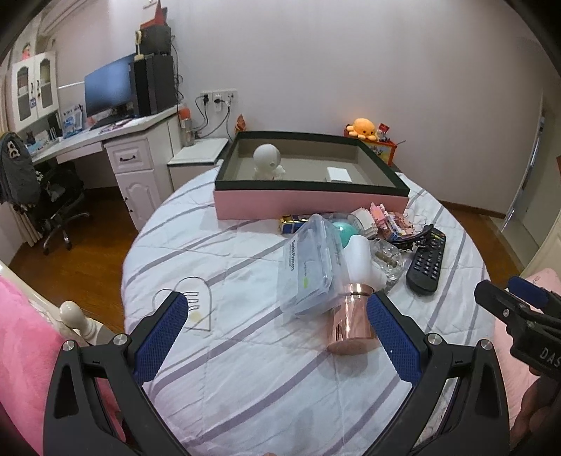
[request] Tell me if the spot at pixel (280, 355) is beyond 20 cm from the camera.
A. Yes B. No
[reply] B. No
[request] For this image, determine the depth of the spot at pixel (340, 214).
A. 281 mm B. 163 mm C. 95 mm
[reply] A. 281 mm
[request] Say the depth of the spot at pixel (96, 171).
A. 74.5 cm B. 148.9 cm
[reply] B. 148.9 cm
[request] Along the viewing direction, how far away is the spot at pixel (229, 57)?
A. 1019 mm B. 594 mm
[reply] A. 1019 mm
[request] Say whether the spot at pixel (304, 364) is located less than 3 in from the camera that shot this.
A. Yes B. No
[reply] B. No
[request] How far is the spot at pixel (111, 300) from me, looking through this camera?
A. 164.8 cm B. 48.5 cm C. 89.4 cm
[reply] C. 89.4 cm
